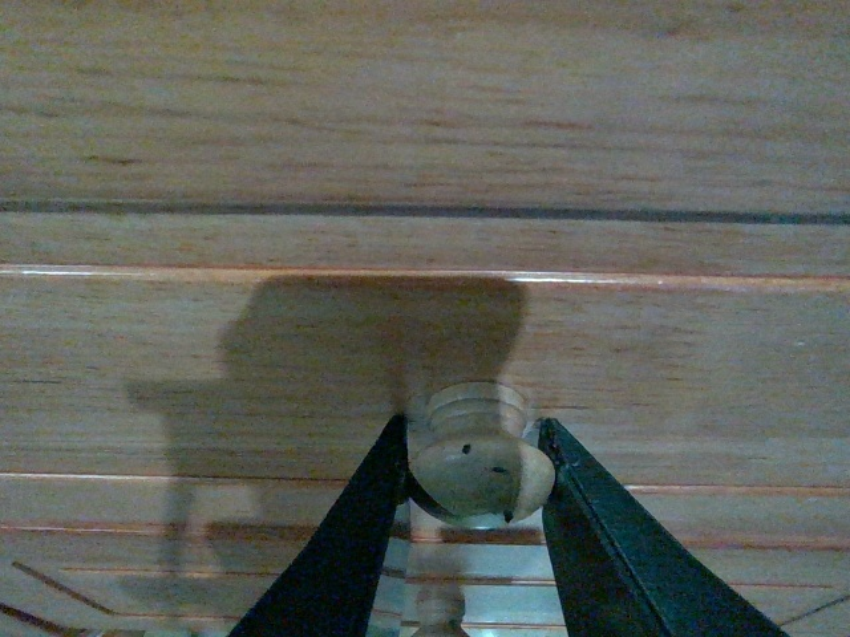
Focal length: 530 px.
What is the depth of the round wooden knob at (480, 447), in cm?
8.2
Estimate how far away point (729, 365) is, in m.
0.083
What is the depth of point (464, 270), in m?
0.069
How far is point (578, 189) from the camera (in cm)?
6.3
